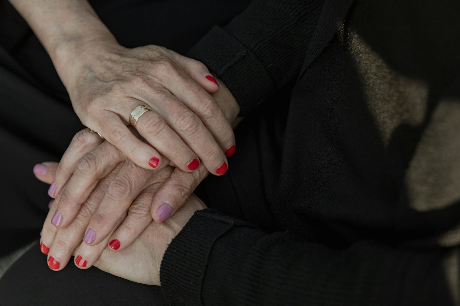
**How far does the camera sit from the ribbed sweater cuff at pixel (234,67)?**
40.8cm from the camera.

